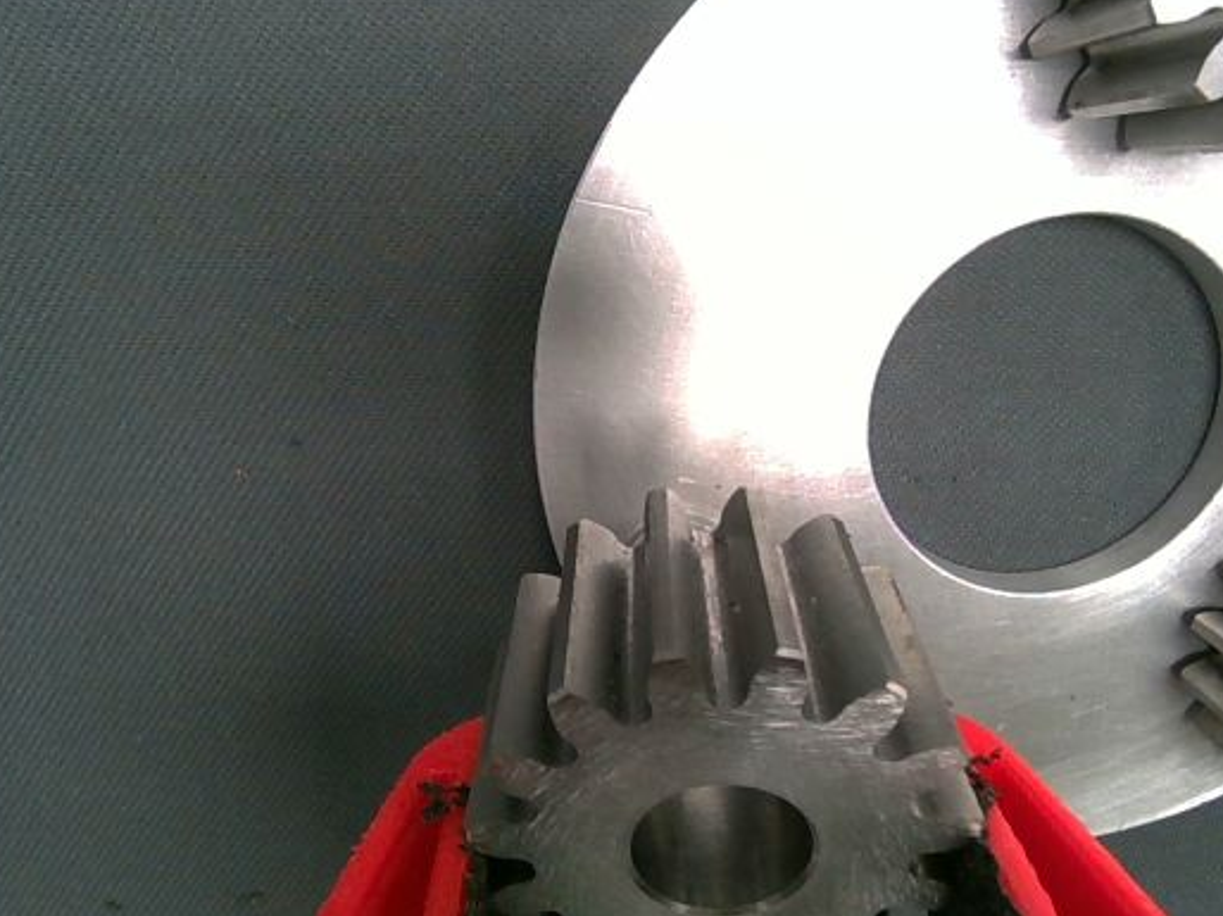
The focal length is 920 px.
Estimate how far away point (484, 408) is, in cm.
12.3
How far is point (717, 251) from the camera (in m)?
0.110
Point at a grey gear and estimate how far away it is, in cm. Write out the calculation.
Location: (726, 764)
Opposite edges: (481, 850), (922, 658)
Size in pixels = sqrt((922 - 481)**2 + (850 - 658)**2) = 481 px
Real size ~ 4.0 cm
Distance = focal length * real size / size in pixels = 920 * 4.0 / 481 = 7.7 cm
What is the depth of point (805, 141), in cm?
10.5
